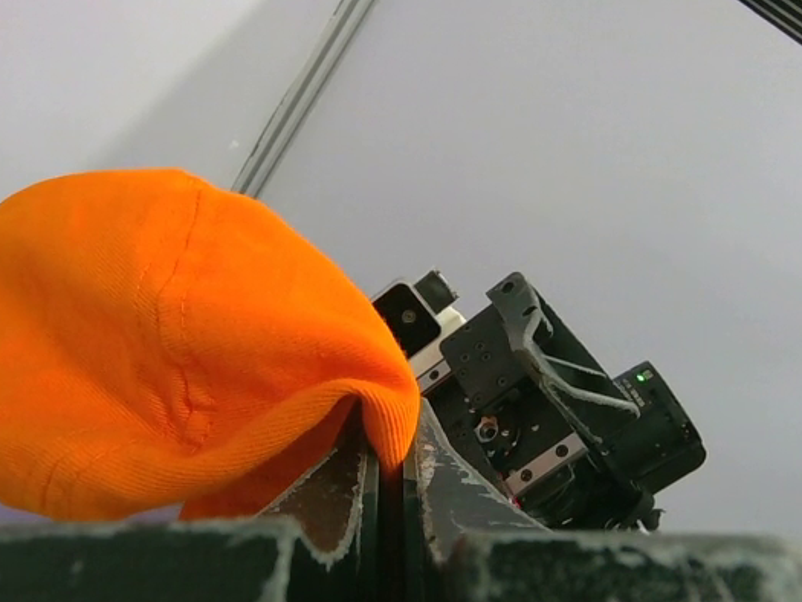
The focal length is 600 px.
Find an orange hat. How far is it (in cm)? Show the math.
Location: (136, 344)
Edges: (161, 171), (161, 504)
Size in pixels = 504 - 171 = 333 px
Actual size ≈ 7.8 cm
Distance from the camera = focal length × actual size / size in pixels = 600 × 7.8 / 333 = 14.1 cm
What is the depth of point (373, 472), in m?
0.09
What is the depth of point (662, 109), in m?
0.71
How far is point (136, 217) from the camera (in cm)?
13.7
